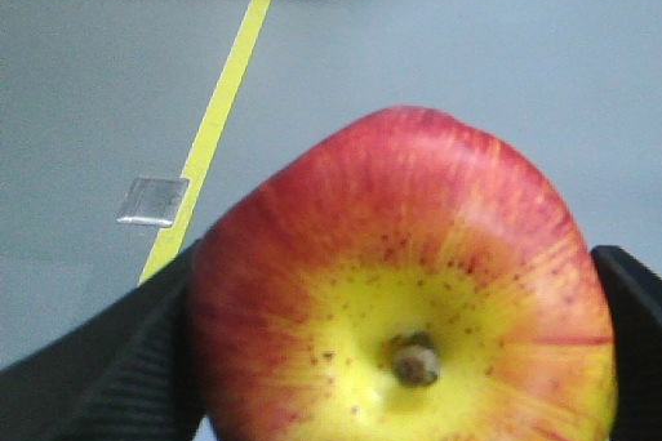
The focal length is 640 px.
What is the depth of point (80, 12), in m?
1.72
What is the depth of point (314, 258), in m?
0.10
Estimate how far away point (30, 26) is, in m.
1.70
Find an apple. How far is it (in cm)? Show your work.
Position in the image: (396, 303)
Edges: (191, 282), (598, 282)
Size in pixels = 598 - 191 = 407 px
Real size: about 6.5 cm
Distance = focal length * real size / size in pixels = 640 * 6.5 / 407 = 10.2 cm
